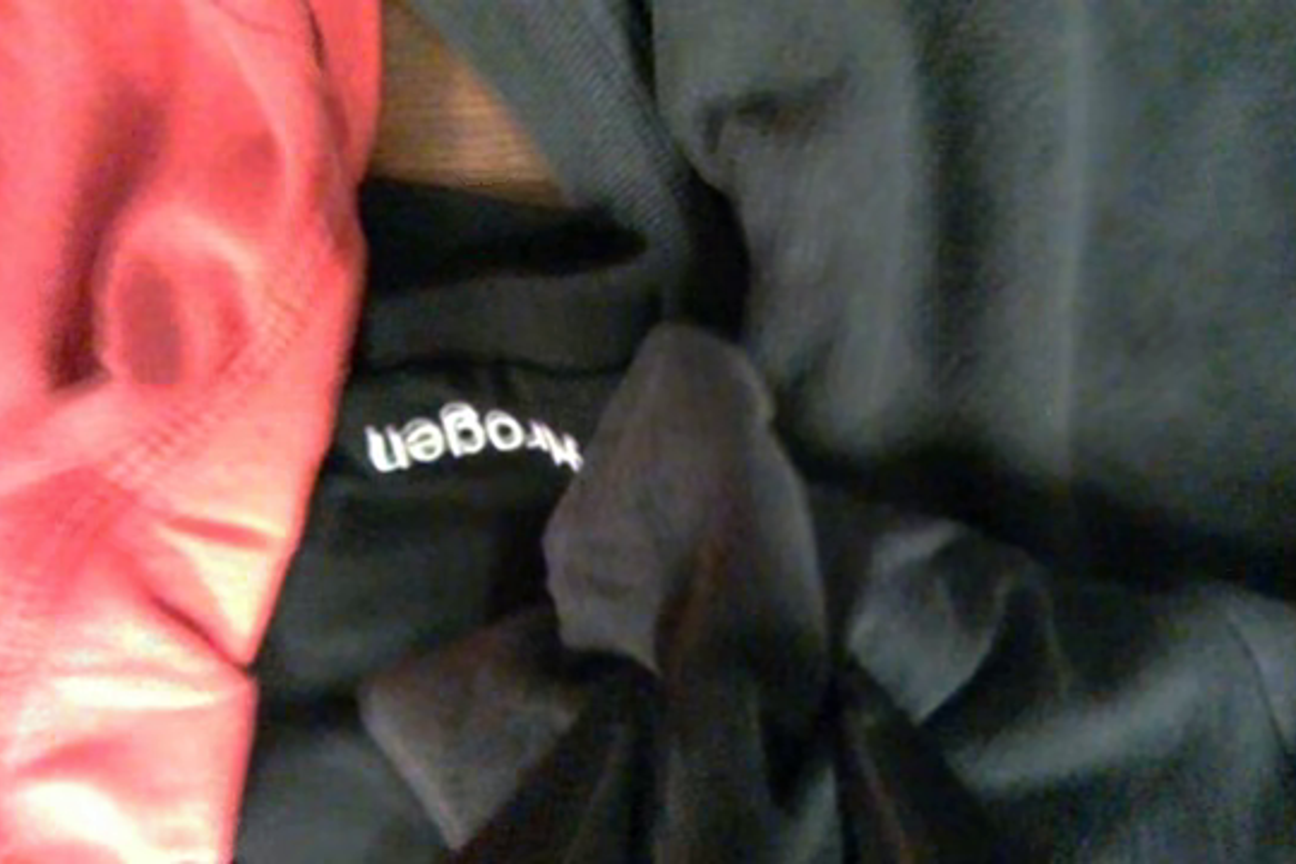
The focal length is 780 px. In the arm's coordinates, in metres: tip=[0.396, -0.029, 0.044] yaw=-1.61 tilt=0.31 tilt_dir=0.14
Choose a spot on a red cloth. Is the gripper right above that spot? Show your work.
Red cloth: at (178, 111)
Going straight down, the gripper lands at: (740, 709)
Gap right in the picture ≈ -0.094 m
Gap up in the picture ≈ 0.079 m
Picture right, in the arm's axes = (cos(yaw), sin(yaw)) = (cos(-1.61), sin(-1.61)) = (-0.039, -0.999)
Picture up, in the arm's axes = (-sin(yaw), cos(yaw)) = (0.999, -0.039)
Move = gap right × picture right + gap up × picture up = -0.094 × (-0.039, -0.999) + 0.079 × (0.999, -0.039) = (0.083, 0.091) m
Target = tip + move = (0.396, -0.029) + (0.083, 0.091) = (0.479, 0.062) m
Distance to move = √(0.083² + 0.091²) = 0.123 m
Lined up (within 0.02 m)? 0.123 ≥ 0.02, so no
